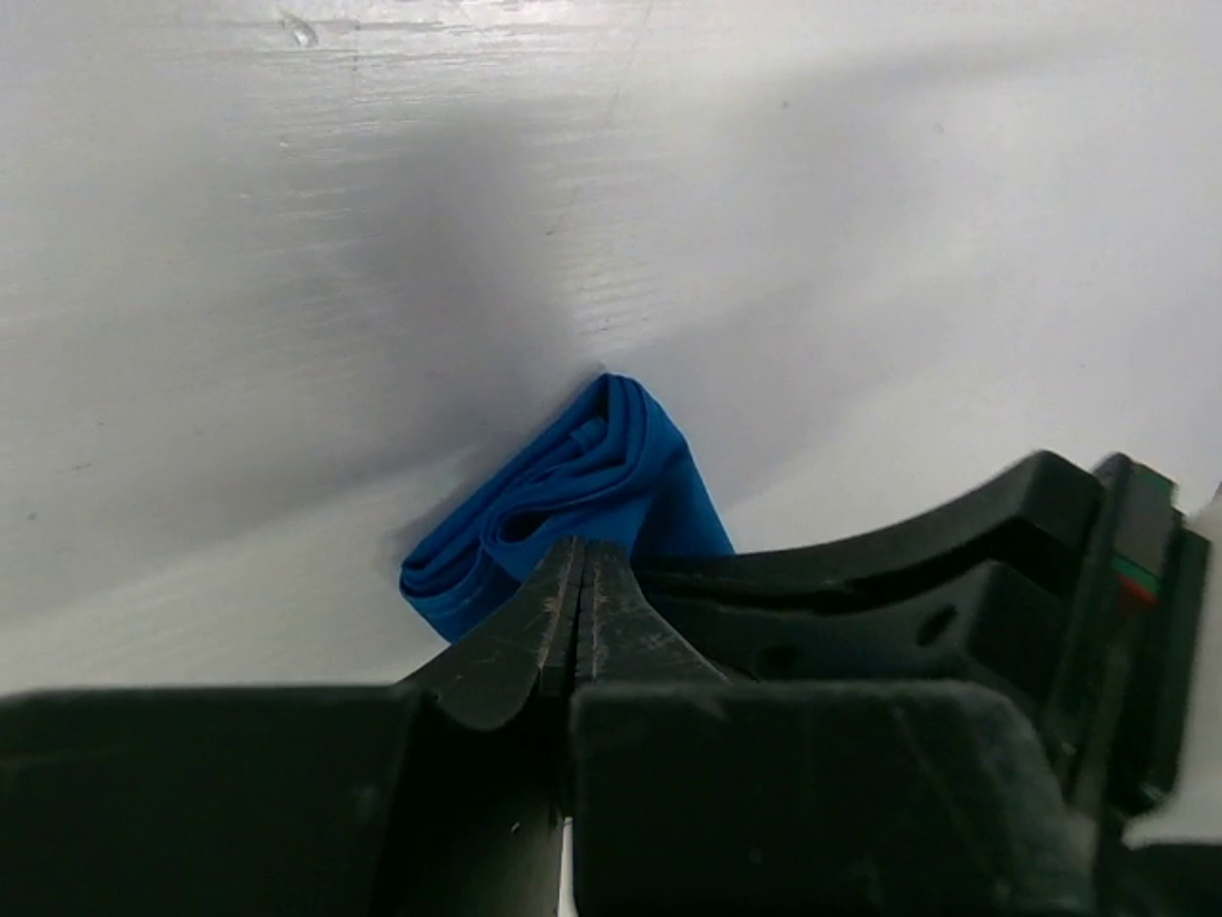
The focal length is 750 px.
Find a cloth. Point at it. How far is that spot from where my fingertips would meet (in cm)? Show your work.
Where the fingertips would meet: at (586, 550), depth ≈ 14.9 cm
Cloth: at (608, 472), depth ≈ 17.3 cm
Forward = object depth - fingertip depth = 17.3 - 14.9 = 2.4 cm
Right of the fingertips ≈ 0.4 cm
Down from the fingertips ≈ -1.5 cm
Distance = sqrt(forward^2 + right^2 + down^2) = sqrt(2.4^2 + 0.4^2 + (-1.5)^2) = 2.9 cm
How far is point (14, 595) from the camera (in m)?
0.131
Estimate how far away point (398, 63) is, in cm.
12.8
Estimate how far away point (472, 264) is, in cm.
15.2
